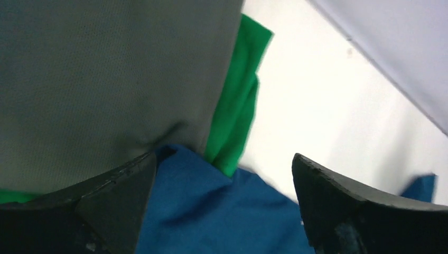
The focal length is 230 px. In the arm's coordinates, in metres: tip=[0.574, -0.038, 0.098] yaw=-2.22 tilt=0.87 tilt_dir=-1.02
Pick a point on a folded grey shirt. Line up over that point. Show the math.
Folded grey shirt: pixel (105, 79)
Spot straight below the gripper: (206, 150)
Gap right in the image ≈ -0.068 m
Gap up in the image ≈ 0.049 m
Image right, in the arm's axes = (cos(yaw), sin(yaw)) = (cos(-2.22), sin(-2.22)) = (-0.605, -0.797)
Image up, in the arm's axes = (-sin(yaw), cos(yaw)) = (0.797, -0.605)
Move = gap right * image right + gap up * image up = -0.068 * (-0.605, -0.797) + 0.049 * (0.797, -0.605) = (0.080, 0.025) m
Target = tip + move = (0.574, -0.038) + (0.080, 0.025) = (0.654, -0.013) m
Distance to move = sqrt(0.080^2 + 0.025^2) = 0.084 m
Lined up already (within 0.02 m)? 0.084 >= 0.02, so no
